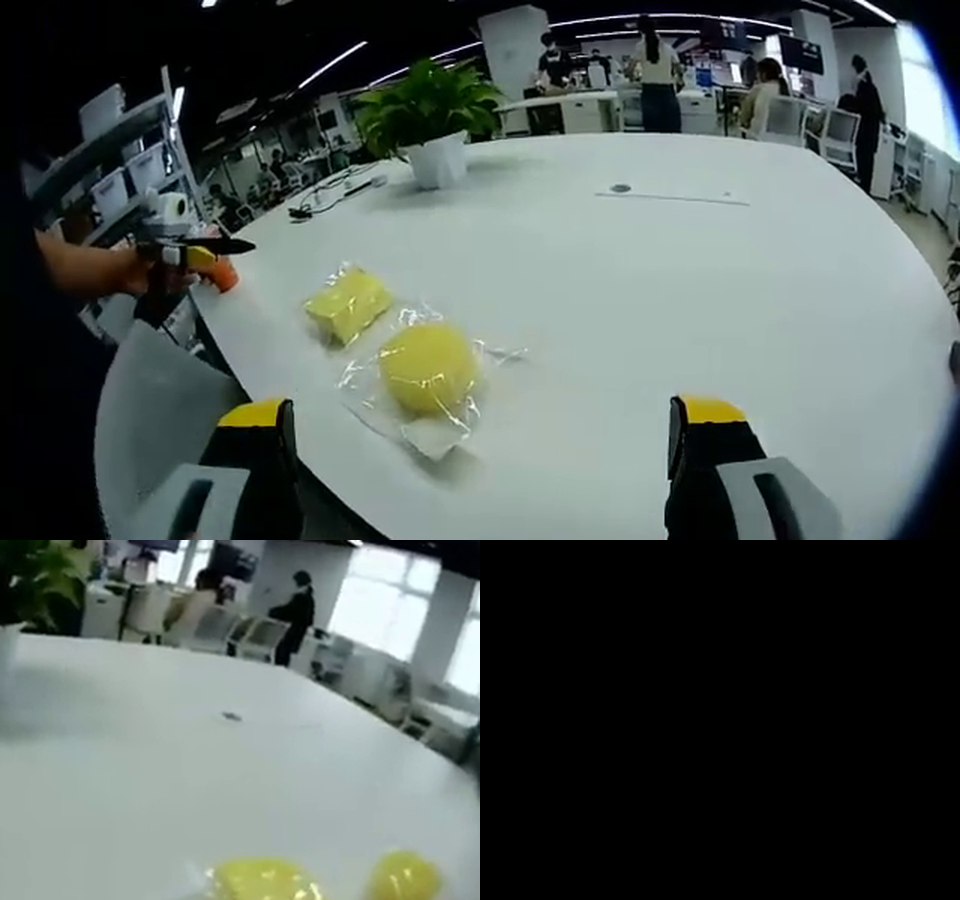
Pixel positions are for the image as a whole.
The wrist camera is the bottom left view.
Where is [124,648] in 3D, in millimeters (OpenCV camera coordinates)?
(-320, -204, 1000)

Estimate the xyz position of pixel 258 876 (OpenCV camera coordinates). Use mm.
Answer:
(16, 121, 273)

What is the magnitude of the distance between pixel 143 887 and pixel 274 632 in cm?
310.7

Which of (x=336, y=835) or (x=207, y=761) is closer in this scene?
(x=336, y=835)

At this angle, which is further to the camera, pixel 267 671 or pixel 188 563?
pixel 188 563

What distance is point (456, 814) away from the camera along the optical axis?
2.063 feet

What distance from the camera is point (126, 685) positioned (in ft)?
2.335

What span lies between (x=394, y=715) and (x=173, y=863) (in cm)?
462.7

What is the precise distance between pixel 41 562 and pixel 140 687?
336mm

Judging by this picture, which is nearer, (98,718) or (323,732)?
(98,718)

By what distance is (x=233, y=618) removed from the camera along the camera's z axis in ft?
8.663

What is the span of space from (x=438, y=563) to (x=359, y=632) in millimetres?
1576

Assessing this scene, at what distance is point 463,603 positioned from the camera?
397.1cm

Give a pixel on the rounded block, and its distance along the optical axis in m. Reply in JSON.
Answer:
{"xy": [405, 884], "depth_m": 0.323}

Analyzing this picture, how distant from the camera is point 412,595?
451.9cm

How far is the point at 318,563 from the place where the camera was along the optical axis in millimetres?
5599

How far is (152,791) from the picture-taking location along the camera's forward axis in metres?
0.406

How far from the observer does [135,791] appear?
1.287 feet
